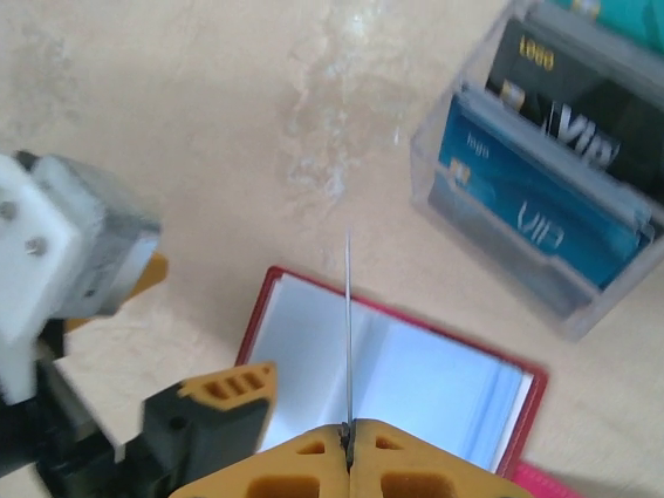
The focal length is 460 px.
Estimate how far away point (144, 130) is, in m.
0.341
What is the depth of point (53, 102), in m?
0.395
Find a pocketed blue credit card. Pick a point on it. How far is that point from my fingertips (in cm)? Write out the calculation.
Where the fingertips would meet: at (353, 444), depth ≈ 9.4 cm
Pocketed blue credit card: at (548, 210), depth ≈ 17.6 cm
Ahead = object depth − fingertip depth = 17.6 − 9.4 = 8.2 cm
Right of the fingertips ≈ 7.6 cm
Down from the fingertips ≈ -6.0 cm
Distance = √(ahead² + right² + down²) = √(8.2² + 7.6² + (-6.0)²) = 12.7 cm
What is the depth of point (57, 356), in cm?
18.9
